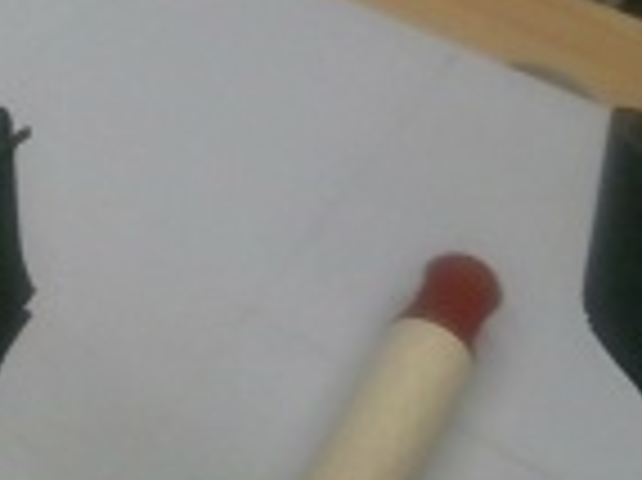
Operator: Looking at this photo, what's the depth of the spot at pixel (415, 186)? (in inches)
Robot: 12.2
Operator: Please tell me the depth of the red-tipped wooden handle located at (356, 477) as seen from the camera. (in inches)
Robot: 8.5
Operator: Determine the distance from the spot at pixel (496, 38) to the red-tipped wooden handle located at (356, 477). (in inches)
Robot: 9.3
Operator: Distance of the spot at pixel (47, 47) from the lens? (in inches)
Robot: 13.0
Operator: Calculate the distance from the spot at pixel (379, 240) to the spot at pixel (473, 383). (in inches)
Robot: 2.1
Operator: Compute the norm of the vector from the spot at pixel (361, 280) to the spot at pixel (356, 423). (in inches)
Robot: 2.5
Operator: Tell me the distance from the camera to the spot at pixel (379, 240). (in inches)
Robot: 11.5
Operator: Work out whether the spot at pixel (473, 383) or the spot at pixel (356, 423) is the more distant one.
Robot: spot at pixel (473, 383)
